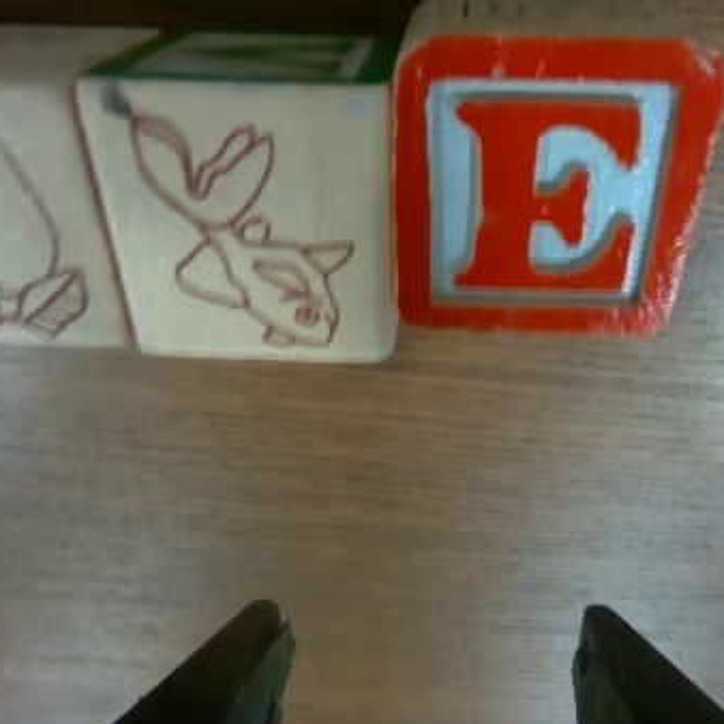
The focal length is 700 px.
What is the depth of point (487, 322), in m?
0.08
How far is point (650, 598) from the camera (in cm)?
14.8
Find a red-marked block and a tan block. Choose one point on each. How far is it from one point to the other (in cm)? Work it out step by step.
Red-marked block: pixel (553, 127), depth ≈ 6.4 cm
Tan block: pixel (234, 121), depth ≈ 6.5 cm
Difference in the image plane ≈ 3.0 cm
Depth difference = 6.5 − 6.4 = 0.1 cm
Straight-line distance = √(difference in the image plane² + depth difference²) = √(3.0² + 0.1²) = 3.0 cm
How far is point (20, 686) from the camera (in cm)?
17.6
